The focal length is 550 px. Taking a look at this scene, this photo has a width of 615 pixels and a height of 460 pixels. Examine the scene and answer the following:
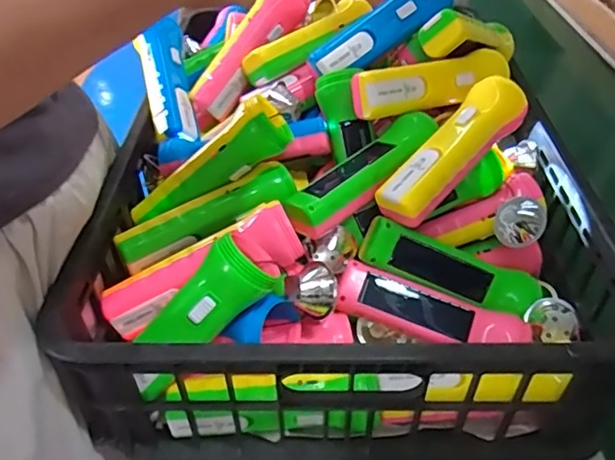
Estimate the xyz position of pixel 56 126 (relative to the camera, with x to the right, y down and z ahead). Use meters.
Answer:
(-0.164, -0.068, 0.361)

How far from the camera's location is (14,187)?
1.065 ft

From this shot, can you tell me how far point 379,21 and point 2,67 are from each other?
430 millimetres

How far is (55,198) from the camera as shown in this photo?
0.354m

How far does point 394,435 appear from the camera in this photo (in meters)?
0.421

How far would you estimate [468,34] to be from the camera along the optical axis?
51.2cm

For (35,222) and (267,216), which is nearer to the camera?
(35,222)

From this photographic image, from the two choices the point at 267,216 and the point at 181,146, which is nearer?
the point at 267,216

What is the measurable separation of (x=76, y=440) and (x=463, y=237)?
0.358 meters

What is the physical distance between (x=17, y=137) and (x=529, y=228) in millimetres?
401

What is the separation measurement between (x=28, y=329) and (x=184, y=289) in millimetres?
100

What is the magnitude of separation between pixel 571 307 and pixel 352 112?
0.830ft

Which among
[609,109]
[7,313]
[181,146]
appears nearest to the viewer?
[7,313]

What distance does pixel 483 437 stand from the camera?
0.417m

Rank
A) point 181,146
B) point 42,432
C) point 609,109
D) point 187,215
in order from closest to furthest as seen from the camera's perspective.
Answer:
1. point 42,432
2. point 187,215
3. point 181,146
4. point 609,109

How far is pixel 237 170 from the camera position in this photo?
1.533 feet

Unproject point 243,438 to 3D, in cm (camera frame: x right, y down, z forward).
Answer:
(-4.9, 15.9, 42.1)

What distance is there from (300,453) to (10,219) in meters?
0.260

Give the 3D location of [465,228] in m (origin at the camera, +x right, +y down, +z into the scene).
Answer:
(0.143, -0.001, 0.498)

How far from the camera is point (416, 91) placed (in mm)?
496

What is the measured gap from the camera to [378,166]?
46.7cm

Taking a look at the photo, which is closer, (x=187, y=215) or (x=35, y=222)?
(x=35, y=222)

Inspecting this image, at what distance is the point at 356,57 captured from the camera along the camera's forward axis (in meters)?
0.517
